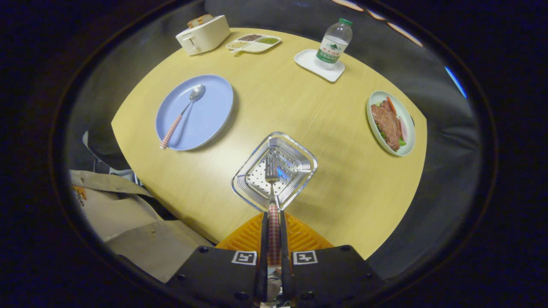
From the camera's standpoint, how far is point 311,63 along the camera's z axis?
306 mm

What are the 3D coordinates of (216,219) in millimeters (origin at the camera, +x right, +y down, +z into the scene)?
(-136, 154, 267)

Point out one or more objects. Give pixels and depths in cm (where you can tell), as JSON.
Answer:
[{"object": "fork", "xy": [272, 188]}, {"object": "cutlery holder", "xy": [296, 156], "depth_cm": 26.6}, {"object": "blue plate", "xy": [213, 111], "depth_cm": 27.9}, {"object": "spoon", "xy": [183, 112], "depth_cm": 27.2}]

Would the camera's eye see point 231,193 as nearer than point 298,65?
Yes

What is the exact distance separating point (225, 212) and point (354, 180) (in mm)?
298

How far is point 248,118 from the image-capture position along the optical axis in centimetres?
29.2

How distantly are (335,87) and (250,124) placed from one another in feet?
0.830

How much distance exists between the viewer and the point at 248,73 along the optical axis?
0.996ft

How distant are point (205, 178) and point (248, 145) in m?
0.126

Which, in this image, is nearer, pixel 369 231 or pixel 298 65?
pixel 369 231

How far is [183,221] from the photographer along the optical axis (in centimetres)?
26.3

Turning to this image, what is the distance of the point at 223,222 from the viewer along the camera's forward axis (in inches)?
10.52

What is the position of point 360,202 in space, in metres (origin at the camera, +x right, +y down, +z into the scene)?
(0.201, 0.117, 0.280)

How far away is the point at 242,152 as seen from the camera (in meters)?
0.284

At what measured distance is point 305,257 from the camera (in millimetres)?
61

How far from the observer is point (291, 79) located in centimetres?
30.4

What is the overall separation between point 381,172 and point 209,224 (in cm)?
44.4
